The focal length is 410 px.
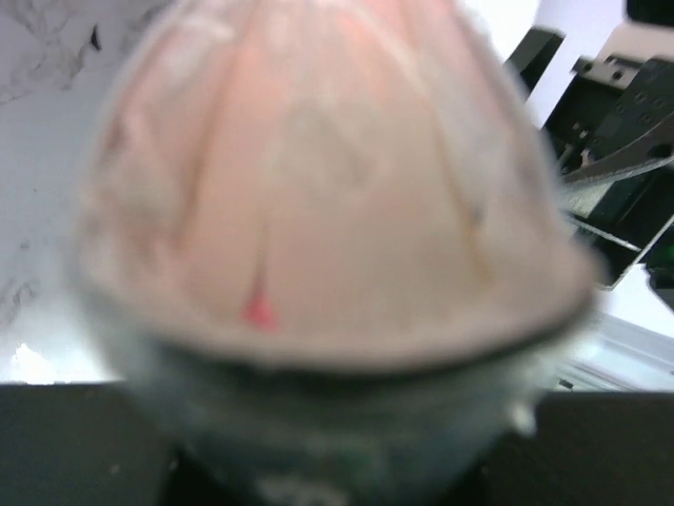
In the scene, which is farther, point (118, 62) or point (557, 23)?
point (557, 23)

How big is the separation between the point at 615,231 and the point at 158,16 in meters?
0.209

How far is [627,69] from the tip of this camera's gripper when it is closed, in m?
0.213

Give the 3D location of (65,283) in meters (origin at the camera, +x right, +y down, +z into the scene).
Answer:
(-0.094, 0.010, 0.139)

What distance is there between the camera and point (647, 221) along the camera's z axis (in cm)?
18.7

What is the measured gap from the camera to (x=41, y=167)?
0.121 metres

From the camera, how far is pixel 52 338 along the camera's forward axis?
0.143m

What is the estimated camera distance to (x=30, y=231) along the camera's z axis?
0.124 metres

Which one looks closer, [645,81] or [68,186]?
[68,186]

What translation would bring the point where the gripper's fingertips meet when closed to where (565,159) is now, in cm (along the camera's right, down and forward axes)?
(13.0, -7.4, 8.8)

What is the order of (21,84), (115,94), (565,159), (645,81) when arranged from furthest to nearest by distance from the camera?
1. (565,159)
2. (645,81)
3. (115,94)
4. (21,84)

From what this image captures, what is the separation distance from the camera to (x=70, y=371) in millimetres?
153

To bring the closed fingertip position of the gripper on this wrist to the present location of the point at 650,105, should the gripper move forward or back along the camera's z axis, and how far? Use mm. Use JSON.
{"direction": "forward", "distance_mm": 54}

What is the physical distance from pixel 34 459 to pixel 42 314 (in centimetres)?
13.1

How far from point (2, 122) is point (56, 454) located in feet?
0.378

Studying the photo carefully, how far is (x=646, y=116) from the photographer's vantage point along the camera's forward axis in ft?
0.668

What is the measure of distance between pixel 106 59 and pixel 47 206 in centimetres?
4.9

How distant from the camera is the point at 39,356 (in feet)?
0.463

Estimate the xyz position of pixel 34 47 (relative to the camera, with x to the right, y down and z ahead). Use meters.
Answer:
(-0.082, -0.055, 0.109)

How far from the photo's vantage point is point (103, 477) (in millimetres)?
30

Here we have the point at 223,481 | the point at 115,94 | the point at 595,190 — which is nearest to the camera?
the point at 223,481

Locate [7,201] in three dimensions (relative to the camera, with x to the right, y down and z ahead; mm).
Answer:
(-96, -15, 116)

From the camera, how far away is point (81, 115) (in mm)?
125

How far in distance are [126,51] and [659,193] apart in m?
0.221

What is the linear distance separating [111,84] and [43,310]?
7.8cm

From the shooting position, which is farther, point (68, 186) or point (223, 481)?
point (68, 186)

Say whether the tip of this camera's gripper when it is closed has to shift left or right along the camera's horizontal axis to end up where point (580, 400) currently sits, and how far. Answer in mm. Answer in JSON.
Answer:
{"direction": "right", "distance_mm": 21}
